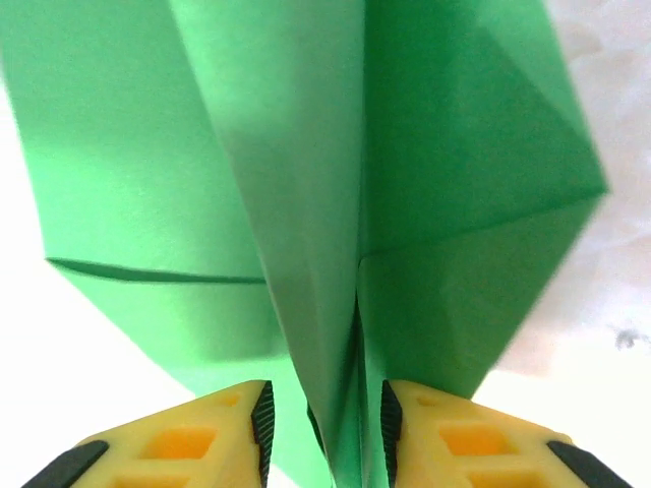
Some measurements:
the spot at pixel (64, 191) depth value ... 10.2 cm
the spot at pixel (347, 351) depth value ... 9.5 cm
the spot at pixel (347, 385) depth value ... 9.8 cm
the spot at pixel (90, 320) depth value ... 11.8 cm
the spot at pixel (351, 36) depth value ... 7.7 cm
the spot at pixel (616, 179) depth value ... 8.3 cm
